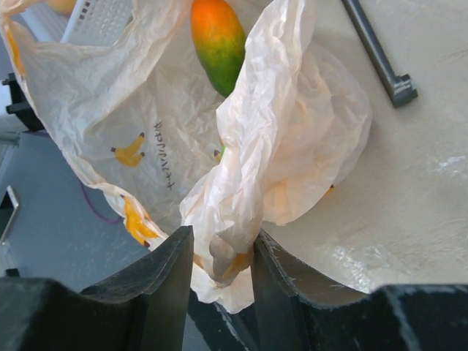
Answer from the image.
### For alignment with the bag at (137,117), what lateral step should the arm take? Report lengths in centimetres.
left by 8.7 centimetres

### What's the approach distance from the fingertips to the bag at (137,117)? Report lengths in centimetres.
19.0 centimetres

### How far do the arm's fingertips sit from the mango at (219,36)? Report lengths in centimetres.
25.1 centimetres

